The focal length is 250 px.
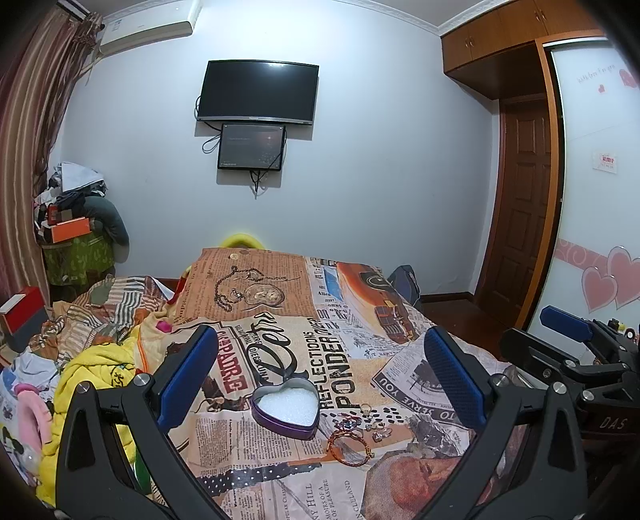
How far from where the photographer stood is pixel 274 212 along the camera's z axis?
1.557 m

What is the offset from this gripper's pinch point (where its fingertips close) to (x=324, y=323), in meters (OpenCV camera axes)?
(0.008, 0.139, 0.506)

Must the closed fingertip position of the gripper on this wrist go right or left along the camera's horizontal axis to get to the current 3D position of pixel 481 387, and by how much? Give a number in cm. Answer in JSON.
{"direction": "right", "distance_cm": 5.5}

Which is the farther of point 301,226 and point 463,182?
point 463,182

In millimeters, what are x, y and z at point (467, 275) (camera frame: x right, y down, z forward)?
(1434, 167, 2101)

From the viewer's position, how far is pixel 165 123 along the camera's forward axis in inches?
47.29

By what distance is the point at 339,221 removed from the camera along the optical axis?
1666mm

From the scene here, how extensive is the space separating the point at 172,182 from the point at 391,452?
1707 mm

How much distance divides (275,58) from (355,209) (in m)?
1.222

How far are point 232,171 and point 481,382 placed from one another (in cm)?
160.0

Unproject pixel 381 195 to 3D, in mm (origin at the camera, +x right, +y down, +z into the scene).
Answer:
(429, -444, 1672)

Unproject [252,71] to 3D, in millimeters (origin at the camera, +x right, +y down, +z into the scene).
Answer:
(-431, -1167, 1171)

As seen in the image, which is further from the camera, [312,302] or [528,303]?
[528,303]

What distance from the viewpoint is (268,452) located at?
239 mm

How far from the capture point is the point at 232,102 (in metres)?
1.212

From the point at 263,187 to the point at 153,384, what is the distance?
5.064 ft

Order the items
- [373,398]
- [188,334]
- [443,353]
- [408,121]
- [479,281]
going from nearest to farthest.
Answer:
[443,353], [373,398], [188,334], [408,121], [479,281]

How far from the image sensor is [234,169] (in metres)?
1.380

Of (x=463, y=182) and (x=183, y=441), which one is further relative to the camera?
(x=463, y=182)

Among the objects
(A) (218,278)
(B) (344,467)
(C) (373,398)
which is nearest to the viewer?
(B) (344,467)

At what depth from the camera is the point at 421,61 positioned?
139.7 centimetres

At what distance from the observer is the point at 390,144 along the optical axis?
5.149 ft

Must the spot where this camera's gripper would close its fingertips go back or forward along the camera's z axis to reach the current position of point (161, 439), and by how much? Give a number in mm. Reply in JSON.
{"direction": "back", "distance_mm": 90}

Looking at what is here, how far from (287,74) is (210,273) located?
1.308m

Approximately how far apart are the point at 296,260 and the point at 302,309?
29.9cm

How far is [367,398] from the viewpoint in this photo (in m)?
0.366

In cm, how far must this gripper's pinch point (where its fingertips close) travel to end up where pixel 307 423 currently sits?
23.5
